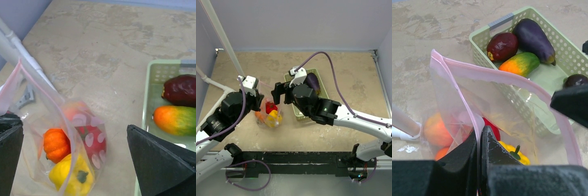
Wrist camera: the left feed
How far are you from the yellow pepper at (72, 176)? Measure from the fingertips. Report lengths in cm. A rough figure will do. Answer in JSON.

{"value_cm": 17}

